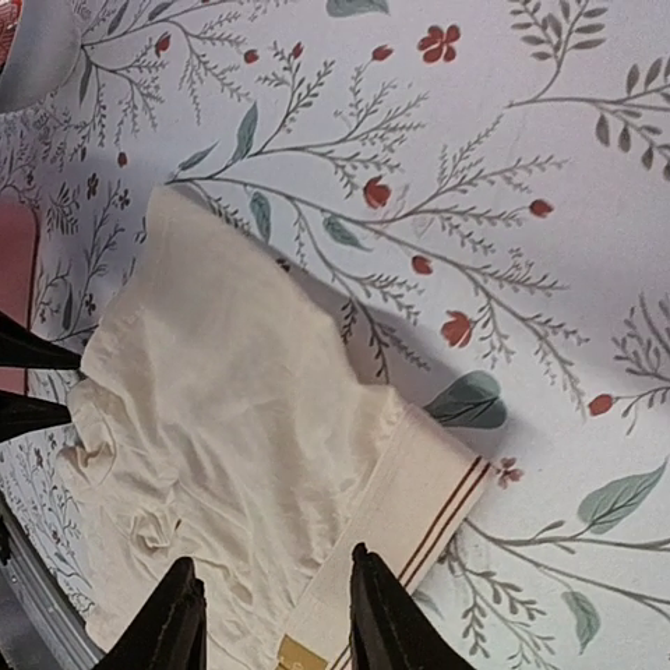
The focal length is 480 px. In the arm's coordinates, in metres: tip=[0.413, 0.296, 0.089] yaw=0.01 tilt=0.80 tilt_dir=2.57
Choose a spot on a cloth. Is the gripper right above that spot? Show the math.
Cloth: pixel (237, 452)
Going straight down, the gripper lands at: (411, 484)
Error right in the image: about -0.088 m
Error up in the image: about -0.006 m (measured in the arm's xy plane; from this camera angle, the point appears above the landing spot)
Image right, in the arm's axes = (cos(yaw), sin(yaw)) = (cos(0.01), sin(0.01)) = (1.000, 0.010)
Image up, in the arm's axes = (-sin(yaw), cos(yaw)) = (-0.010, 1.000)
Move = error right * image right + error up * image up = -0.088 * (1.000, 0.010) + (-0.006) * (-0.010, 1.000) = (-0.088, -0.007) m
Target = tip + move = (0.413, 0.296) + (-0.088, -0.007) = (0.325, 0.289) m
Length of the move = sqrt((-0.088)^2 + (-0.007)^2) = 0.088 m
Lined up (within 0.02 m)? 0.088 >= 0.02, so no
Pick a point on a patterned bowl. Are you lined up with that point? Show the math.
Patterned bowl: pixel (11, 52)
Going straight down, the gripper lands at: (411, 484)
Error right in the image: about -0.234 m
Error up in the image: about 0.237 m
Image right, in the arm's axes = (cos(yaw), sin(yaw)) = (cos(0.01), sin(0.01)) = (1.000, 0.010)
Image up, in the arm's axes = (-sin(yaw), cos(yaw)) = (-0.010, 1.000)
Move = error right * image right + error up * image up = -0.234 * (1.000, 0.010) + 0.237 * (-0.010, 1.000) = (-0.236, 0.235) m
Target = tip + move = (0.413, 0.296) + (-0.236, 0.235) = (0.177, 0.531) m
Length of the move = sqrt((-0.236)^2 + 0.235^2) = 0.333 m
Lined up (within 0.02 m)? 0.333 >= 0.02, so no
